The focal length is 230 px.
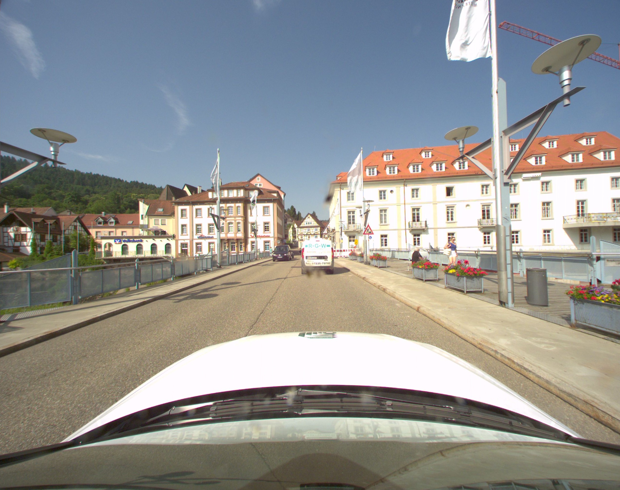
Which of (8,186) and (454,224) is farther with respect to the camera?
(454,224)

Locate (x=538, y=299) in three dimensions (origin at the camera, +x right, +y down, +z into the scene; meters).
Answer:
(4.83, 1.18, 5.00)

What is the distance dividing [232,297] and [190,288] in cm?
295

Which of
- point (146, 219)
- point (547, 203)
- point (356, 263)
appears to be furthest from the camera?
point (146, 219)

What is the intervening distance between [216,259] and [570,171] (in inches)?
1707

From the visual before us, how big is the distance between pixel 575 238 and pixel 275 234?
1684 inches

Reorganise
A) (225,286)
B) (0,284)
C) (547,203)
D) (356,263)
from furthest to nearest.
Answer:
(547,203), (356,263), (225,286), (0,284)

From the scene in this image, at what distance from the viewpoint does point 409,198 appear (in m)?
32.5

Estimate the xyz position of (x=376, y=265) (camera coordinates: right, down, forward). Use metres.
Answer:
(4.05, 1.42, 15.16)

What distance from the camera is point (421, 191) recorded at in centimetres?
3225

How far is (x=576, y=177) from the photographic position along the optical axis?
97.4ft

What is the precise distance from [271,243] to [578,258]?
39.6 metres

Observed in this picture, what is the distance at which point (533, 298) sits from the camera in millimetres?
5016

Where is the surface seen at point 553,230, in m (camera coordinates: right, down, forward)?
(30.98, -1.63, 30.03)

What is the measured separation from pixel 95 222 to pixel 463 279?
92.1 meters

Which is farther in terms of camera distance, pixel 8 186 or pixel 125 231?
pixel 125 231

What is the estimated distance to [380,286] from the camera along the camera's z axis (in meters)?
7.96

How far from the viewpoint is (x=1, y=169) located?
490cm

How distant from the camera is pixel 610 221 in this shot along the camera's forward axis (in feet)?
87.8

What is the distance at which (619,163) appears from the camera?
28611mm

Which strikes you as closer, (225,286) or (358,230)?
(225,286)

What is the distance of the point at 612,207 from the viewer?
29009 millimetres

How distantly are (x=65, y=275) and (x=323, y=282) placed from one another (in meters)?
7.77
